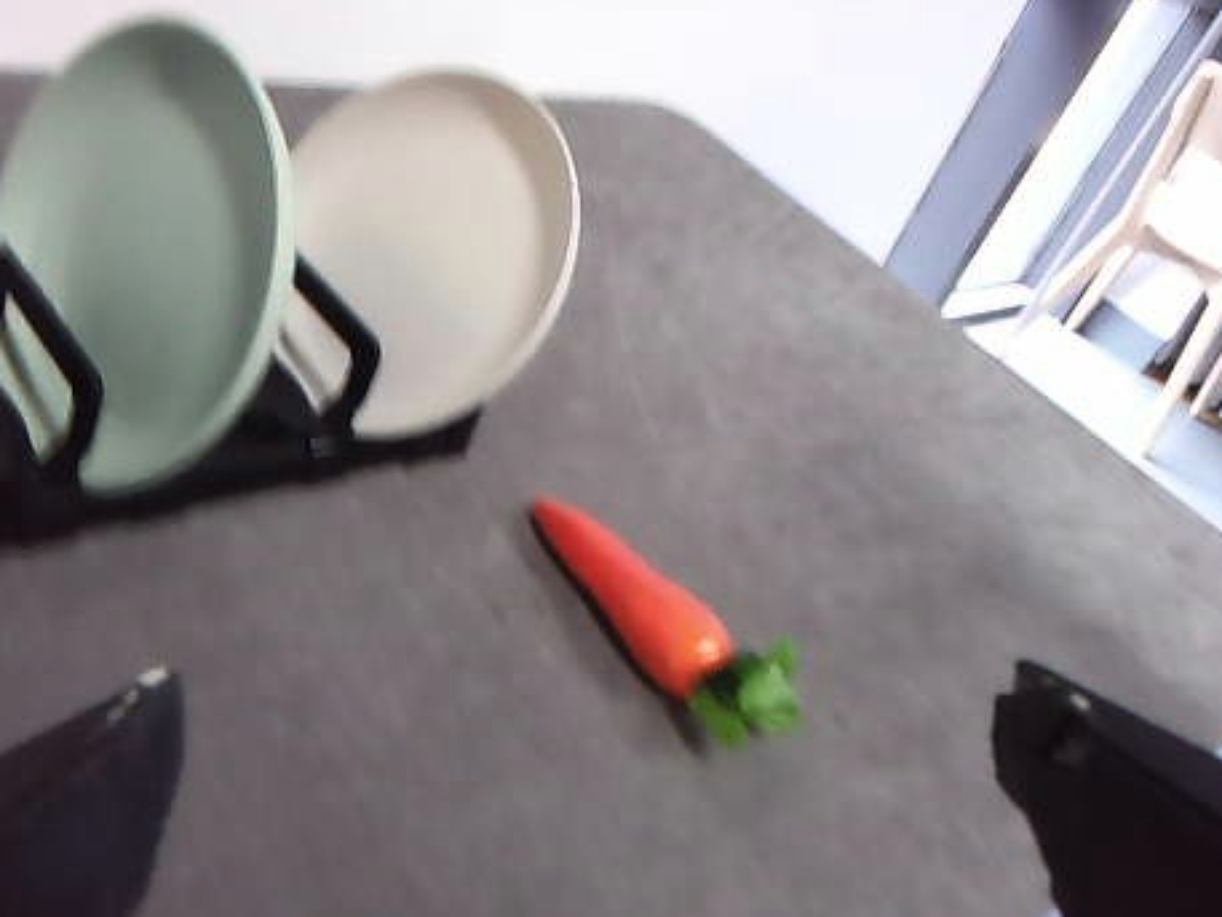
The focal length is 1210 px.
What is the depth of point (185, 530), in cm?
55.2
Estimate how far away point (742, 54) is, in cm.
132.9
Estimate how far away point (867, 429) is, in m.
0.865
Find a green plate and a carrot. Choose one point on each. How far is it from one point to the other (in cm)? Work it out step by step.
Green plate: pixel (145, 185), depth ≈ 55.7 cm
Carrot: pixel (675, 640), depth ≈ 56.5 cm
Difference across the image ≈ 32.1 cm
Depth difference = 56.5 - 55.7 = 0.8 cm
Distance = √(difference across the image² + depth difference²) = √(32.1² + 0.8²) = 32.1 cm
